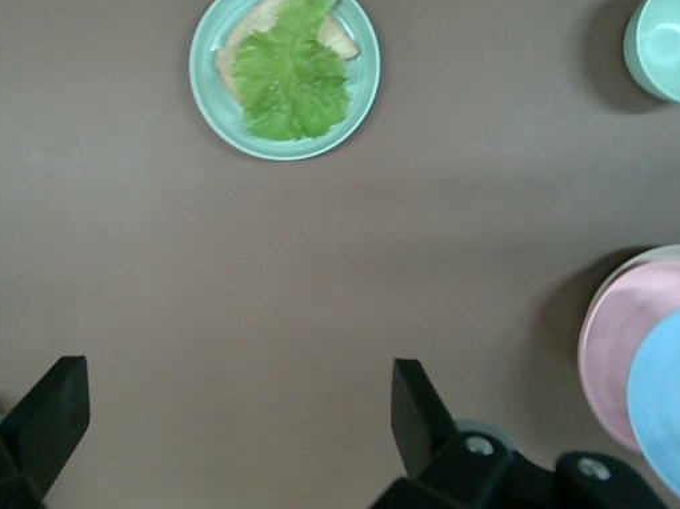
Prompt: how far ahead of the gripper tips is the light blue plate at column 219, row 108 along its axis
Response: About 40.3 centimetres

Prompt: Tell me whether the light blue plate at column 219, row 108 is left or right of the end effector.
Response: Left

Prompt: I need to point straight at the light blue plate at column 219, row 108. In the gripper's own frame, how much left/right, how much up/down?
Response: Left: 4.7 centimetres / up: 12.0 centimetres

